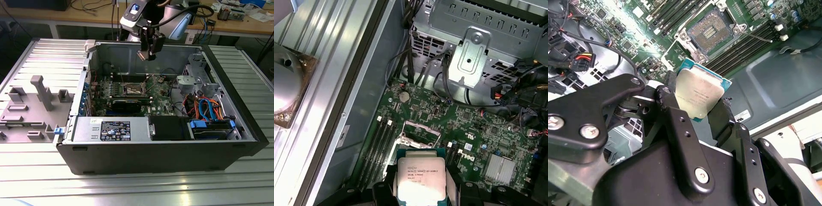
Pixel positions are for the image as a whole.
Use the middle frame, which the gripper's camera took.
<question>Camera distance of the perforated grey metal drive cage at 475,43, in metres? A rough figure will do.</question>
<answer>0.25 metres.</answer>
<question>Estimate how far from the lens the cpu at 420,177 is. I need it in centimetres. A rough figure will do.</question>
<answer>14 centimetres.</answer>
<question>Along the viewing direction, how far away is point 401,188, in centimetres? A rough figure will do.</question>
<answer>14 centimetres.</answer>
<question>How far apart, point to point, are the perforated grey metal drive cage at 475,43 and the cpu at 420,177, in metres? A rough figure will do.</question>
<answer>0.20 metres.</answer>
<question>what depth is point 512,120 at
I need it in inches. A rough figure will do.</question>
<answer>12 inches.</answer>
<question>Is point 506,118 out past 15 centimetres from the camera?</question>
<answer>Yes.</answer>
